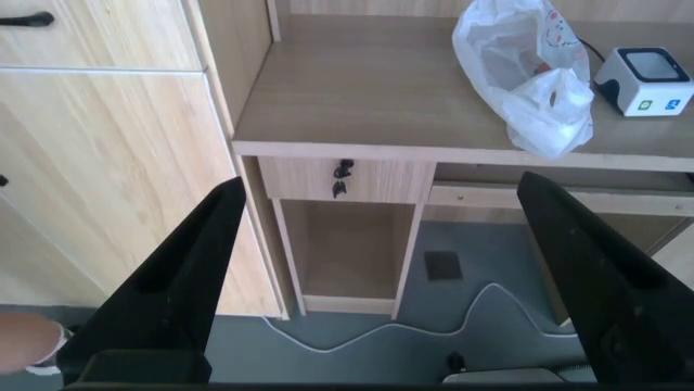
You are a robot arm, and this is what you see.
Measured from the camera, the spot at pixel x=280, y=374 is 0.854 meters away.
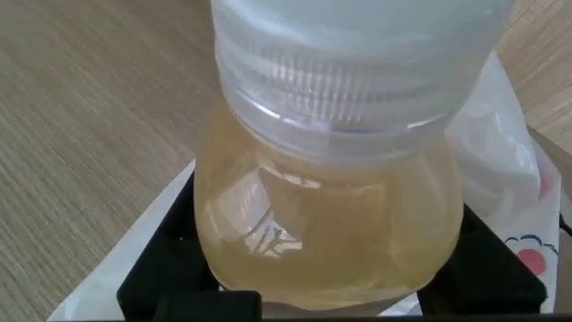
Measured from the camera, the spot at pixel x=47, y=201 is 0.149 meters away.
